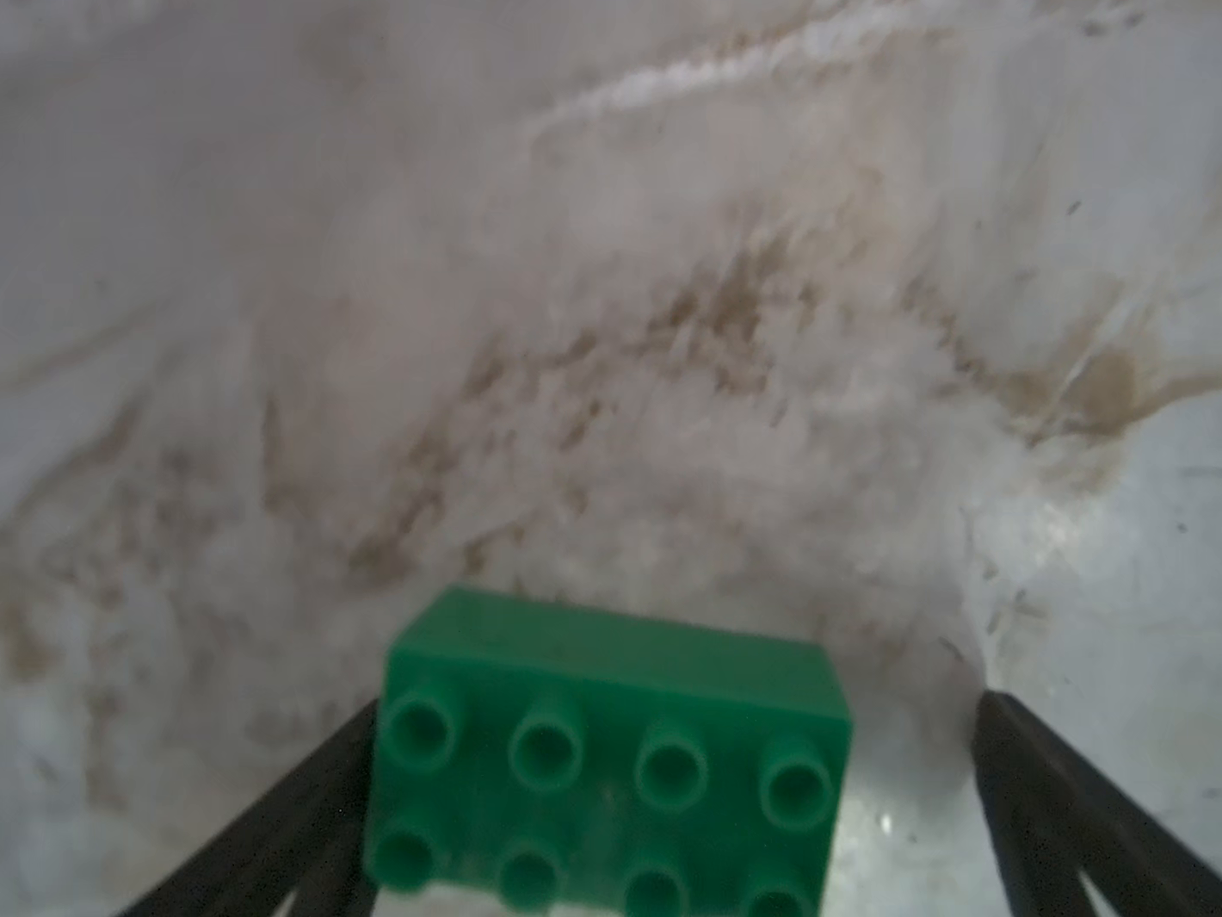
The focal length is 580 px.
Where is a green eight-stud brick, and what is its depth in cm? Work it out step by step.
Pixel: (612, 762)
Opposite edges: (379, 731), (837, 806)
Span in pixels = sqrt((837 - 379)**2 + (806 - 731)**2) = 464 px
Physical span ~ 5.9 cm
Depth = focal length * physical span / span in pixels = 580 * 5.9 / 464 = 7.4 cm
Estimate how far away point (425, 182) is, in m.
0.091
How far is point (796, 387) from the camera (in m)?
0.093
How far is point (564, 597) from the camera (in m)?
0.096
